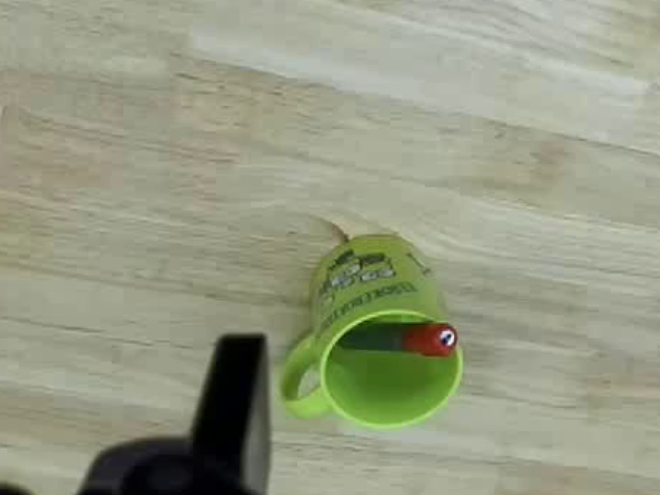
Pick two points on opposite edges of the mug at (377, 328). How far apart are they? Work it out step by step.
Real size ≈ 12.1 cm
Opposite edges: (364, 424), (390, 235)
Apparent size = √((390 - 364)² + (424 - 235)²) = 191 px
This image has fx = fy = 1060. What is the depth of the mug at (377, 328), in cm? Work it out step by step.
Distance = focal length · real size / apparent size = 1060 · 12.1 / 191 = 67.2 cm
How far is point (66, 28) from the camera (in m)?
0.613
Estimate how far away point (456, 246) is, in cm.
70.4
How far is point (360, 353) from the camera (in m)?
0.690
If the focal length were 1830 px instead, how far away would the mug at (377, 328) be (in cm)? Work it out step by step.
Distance = focal length · real size / apparent size = 1830 · 12.1 / 191 = 115.9 cm
